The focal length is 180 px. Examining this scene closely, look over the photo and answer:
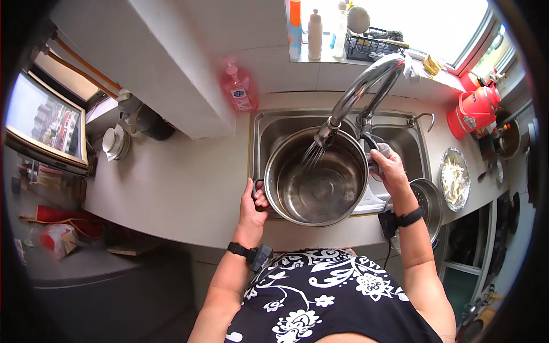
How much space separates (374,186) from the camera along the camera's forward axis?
0.559m

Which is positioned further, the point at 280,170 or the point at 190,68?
the point at 280,170

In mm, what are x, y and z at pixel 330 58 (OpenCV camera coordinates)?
(196, -361, 500)

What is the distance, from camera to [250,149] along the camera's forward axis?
0.621 m

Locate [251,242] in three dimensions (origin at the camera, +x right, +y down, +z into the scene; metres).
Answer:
(-0.050, 0.183, 0.382)

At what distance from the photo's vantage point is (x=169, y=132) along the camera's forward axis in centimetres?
63.3

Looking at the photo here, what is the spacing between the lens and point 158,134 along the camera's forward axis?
0.617 m

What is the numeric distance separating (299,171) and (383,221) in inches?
12.72

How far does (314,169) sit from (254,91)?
34.1 centimetres

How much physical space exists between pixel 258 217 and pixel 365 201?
0.388m

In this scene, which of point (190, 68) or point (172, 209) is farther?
point (172, 209)

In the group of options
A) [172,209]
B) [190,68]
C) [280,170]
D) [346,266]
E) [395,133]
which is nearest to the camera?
[346,266]

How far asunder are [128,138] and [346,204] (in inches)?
40.74

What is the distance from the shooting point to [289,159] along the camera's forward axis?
1.844 feet

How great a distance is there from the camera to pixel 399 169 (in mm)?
314

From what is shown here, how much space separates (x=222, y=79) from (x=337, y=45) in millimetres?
394

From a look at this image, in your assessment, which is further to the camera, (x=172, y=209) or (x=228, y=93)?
(x=172, y=209)

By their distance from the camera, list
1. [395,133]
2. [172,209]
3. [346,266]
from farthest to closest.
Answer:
[395,133]
[172,209]
[346,266]

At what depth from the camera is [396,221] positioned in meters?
0.309

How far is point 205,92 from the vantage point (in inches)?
16.49

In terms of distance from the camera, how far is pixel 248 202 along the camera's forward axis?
1.404 ft

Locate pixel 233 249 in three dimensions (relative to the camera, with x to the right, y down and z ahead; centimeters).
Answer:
(-9.1, 19.8, 36.9)

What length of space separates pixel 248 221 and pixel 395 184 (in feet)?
1.138
